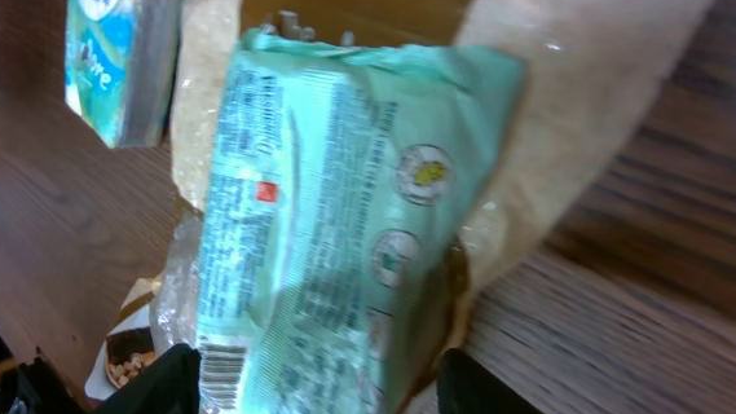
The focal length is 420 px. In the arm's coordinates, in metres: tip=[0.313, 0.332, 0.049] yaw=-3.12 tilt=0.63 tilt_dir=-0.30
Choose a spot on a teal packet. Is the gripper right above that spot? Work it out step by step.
Teal packet: at (123, 14)
Where the gripper would land: (354, 345)
Gap right in the image ≈ -0.119 m
Gap up in the image ≈ 0.093 m
Image right, in the arm's axes = (cos(yaw), sin(yaw)) = (cos(-3.12), sin(-3.12)) = (-1.000, -0.022)
Image up, in the arm's axes = (-sin(yaw), cos(yaw)) = (0.022, -1.000)
Move = gap right · image right + gap up · image up = -0.119 · (-1.000, -0.022) + 0.093 · (0.022, -1.000) = (0.121, -0.090) m
New position = tip + move = (0.313, 0.332) + (0.121, -0.090) = (0.434, 0.242) m
Length of the move = √(0.121² + (-0.090)²) = 0.151 m
Lined up (within 0.02 m)? 0.151 ≥ 0.02, so no
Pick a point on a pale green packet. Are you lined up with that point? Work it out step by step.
Pale green packet: at (360, 130)
Where the gripper would land: (354, 345)
Gap right in the image ≈ -0.004 m
Gap up in the image ≈ 0.052 m
Image right, in the arm's axes = (cos(yaw), sin(yaw)) = (cos(-3.12), sin(-3.12)) = (-1.000, -0.022)
Image up, in the arm's axes = (-sin(yaw), cos(yaw)) = (0.022, -1.000)
Move = gap right · image right + gap up · image up = -0.004 · (-1.000, -0.022) + 0.052 · (0.022, -1.000) = (0.005, -0.052) m
New position = tip + move = (0.313, 0.332) + (0.005, -0.052) = (0.318, 0.280) m
Length of the move = √(0.005² + (-0.052)²) = 0.052 m
Lined up (within 0.02 m)? 0.052 ≥ 0.02, so no
